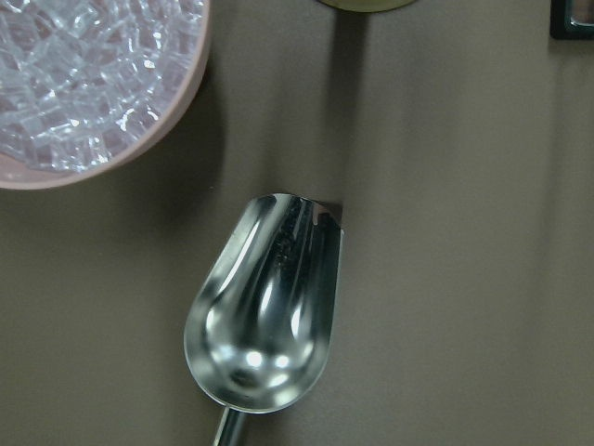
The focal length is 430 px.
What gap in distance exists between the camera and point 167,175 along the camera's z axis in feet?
1.054

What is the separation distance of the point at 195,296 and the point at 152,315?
0.119 feet

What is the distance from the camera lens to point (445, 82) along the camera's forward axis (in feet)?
1.013

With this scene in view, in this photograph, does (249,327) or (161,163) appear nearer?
(249,327)

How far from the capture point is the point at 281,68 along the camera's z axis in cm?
31.3

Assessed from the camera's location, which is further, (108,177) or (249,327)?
(108,177)

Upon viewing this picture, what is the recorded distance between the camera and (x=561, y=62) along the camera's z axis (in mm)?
305

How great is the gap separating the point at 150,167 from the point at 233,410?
0.183 metres

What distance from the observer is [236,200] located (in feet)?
1.051

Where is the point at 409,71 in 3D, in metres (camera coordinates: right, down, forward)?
(0.080, -0.108, 0.309)

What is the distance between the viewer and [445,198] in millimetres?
314

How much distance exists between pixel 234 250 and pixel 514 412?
24.4 cm

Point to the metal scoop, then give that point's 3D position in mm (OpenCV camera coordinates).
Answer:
[264,308], at (-24, 60, 297)

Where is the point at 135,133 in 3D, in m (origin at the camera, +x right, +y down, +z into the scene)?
(-0.095, -0.052, 0.252)

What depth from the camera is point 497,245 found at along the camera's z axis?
315 millimetres

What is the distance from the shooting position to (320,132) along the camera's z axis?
31.5cm

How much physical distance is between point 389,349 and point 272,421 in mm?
106
